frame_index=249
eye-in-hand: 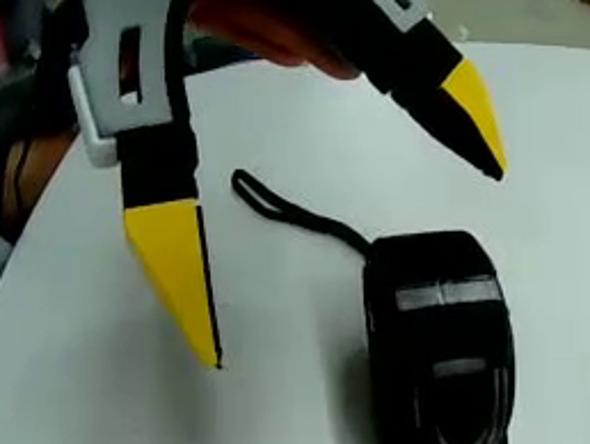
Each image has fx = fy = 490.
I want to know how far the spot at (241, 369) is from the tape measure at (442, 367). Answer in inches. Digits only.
5.0
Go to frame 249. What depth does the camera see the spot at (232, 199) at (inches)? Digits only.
13.6
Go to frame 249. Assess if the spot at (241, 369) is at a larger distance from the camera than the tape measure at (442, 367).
yep
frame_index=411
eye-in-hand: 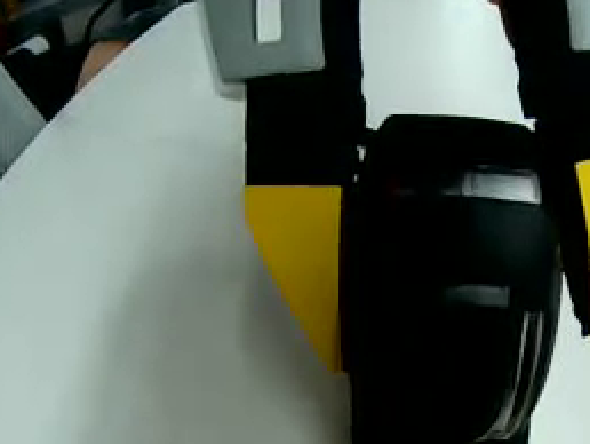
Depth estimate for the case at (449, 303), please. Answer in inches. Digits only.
3.2
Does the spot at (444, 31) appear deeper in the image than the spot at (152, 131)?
yep
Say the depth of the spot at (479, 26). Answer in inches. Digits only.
15.2
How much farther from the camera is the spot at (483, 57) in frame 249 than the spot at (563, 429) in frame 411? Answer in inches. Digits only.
15.3
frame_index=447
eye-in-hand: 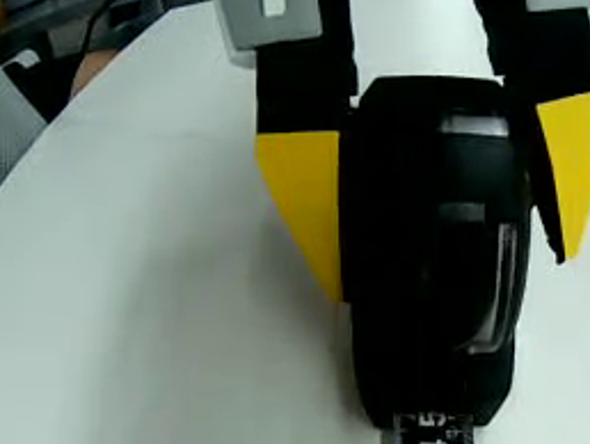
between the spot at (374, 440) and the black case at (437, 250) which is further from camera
spot at (374, 440)
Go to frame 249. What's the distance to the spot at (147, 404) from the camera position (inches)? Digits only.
8.9
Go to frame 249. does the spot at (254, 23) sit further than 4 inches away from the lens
yep
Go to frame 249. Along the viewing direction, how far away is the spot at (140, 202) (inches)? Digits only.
5.2
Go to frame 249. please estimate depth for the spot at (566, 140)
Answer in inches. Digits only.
14.1
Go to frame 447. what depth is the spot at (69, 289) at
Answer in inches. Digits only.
8.4
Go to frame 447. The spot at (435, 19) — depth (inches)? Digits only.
15.8
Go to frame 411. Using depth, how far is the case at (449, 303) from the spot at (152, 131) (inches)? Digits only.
10.3
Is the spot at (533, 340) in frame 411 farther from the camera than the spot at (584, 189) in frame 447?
nope
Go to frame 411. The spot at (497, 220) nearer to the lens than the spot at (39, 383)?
yep
